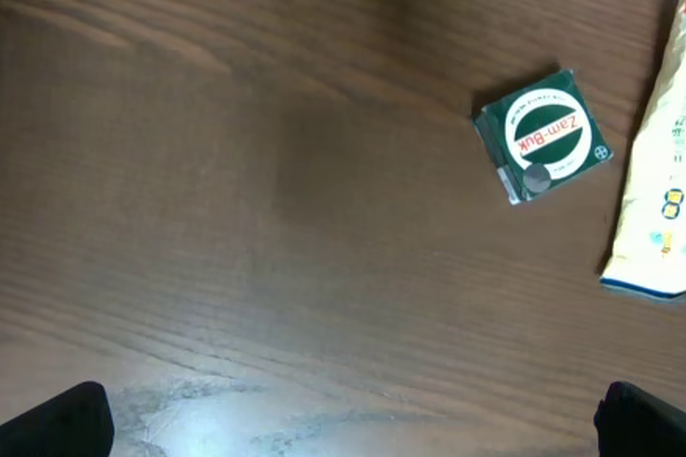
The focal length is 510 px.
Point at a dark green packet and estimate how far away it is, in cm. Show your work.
Pixel: (539, 130)
Edge pixels: (493, 160), (589, 112)
Size in the image = sqrt((589 - 493)**2 + (160 - 112)**2) = 107 px
Actual size ~ 6.3 cm
Depth = focal length * actual size / size in the image = 510 * 6.3 / 107 = 30.0 cm
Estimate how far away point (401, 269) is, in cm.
31.4
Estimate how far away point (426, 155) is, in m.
0.320
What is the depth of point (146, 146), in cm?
30.2
